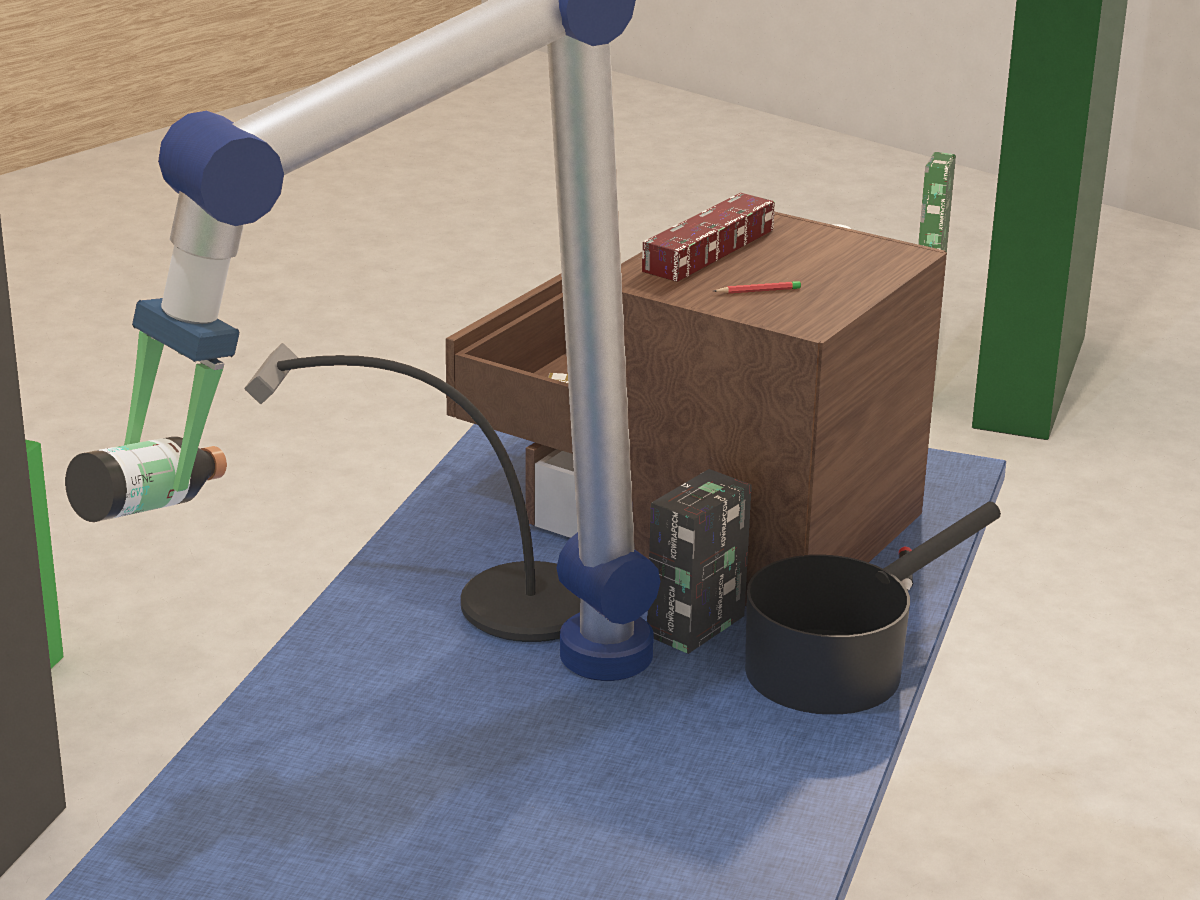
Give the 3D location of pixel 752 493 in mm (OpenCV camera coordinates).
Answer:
(166, 47, 2389)

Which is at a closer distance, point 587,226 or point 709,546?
point 587,226

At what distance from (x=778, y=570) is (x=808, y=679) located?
154 mm

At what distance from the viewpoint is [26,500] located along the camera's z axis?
308.9 centimetres

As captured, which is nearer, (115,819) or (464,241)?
(115,819)

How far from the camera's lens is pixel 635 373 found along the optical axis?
2415 mm

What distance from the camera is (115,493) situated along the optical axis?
6.105ft

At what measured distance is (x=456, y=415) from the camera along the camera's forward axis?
2599 mm

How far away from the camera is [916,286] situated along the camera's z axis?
2.45 meters

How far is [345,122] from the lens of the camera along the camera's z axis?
1.86 meters

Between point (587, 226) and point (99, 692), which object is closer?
point (587, 226)

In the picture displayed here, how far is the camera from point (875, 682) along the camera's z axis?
2260 mm

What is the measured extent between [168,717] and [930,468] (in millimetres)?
1440

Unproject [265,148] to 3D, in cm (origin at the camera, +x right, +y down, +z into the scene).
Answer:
(-27.6, -24.8, 180.8)

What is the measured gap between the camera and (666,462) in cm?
243.8

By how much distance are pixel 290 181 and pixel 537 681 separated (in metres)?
3.75

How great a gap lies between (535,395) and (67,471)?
744 mm
